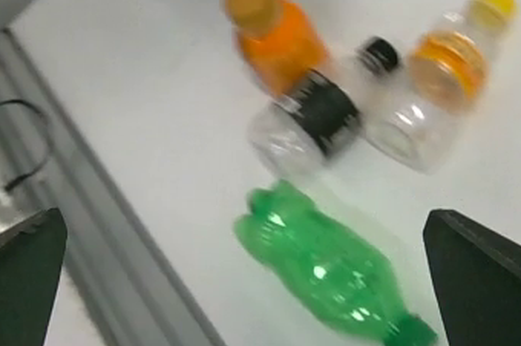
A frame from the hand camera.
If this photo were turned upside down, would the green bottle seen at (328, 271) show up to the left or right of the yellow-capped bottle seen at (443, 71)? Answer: right
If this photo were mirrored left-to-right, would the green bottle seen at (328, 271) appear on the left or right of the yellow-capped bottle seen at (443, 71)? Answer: right
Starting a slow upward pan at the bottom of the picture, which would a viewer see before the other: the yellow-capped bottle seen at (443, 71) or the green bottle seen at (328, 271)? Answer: the green bottle
